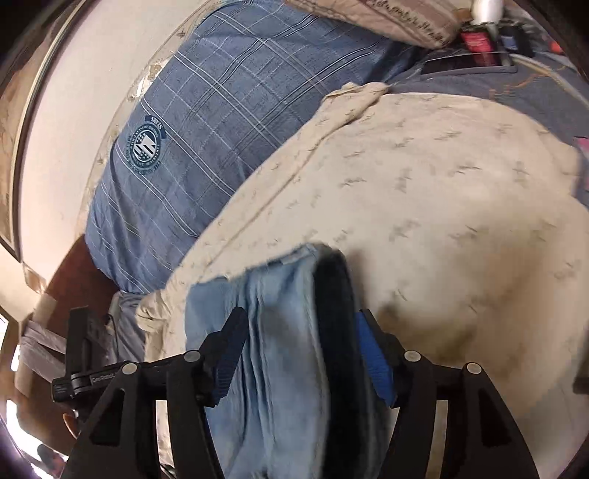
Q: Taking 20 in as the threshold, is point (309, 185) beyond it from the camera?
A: No
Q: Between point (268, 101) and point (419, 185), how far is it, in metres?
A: I'd say 0.377 m.
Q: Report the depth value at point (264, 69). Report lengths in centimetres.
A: Looks like 35.1 cm.
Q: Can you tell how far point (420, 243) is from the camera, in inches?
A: Approximately 5.4 in.
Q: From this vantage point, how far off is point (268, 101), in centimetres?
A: 38.7 cm or so.
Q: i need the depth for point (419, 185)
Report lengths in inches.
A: Approximately 6.0 in.
